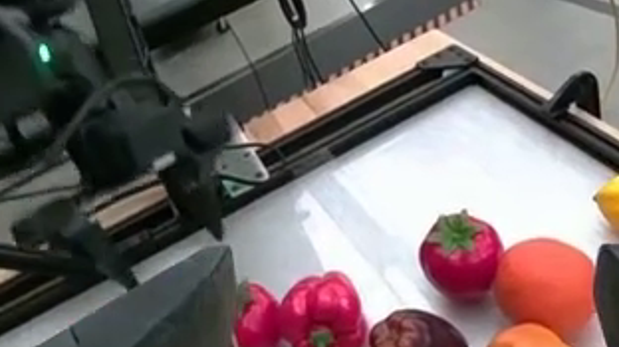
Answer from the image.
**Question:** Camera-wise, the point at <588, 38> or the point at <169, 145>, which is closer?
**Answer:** The point at <169, 145>, I think.

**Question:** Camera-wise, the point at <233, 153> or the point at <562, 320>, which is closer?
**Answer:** The point at <562, 320>, I think.

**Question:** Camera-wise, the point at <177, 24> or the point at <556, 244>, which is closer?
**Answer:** The point at <556, 244>, I think.

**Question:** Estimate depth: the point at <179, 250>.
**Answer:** Depth: 75.2 cm.

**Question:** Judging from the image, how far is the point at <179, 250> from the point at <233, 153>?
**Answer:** Around 15.2 cm, point to point.

